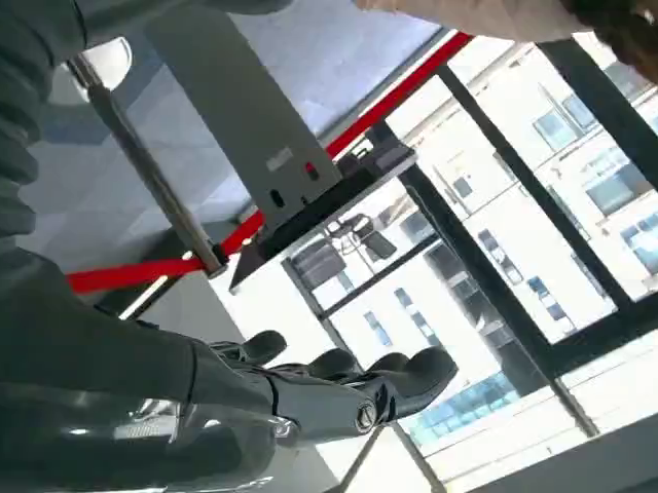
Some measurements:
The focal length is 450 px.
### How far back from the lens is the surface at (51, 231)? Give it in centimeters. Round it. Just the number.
220

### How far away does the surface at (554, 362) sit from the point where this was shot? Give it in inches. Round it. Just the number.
121

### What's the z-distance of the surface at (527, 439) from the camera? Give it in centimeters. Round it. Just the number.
327

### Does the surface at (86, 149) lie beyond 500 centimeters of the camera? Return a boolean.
False

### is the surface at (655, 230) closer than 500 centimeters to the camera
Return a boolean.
True

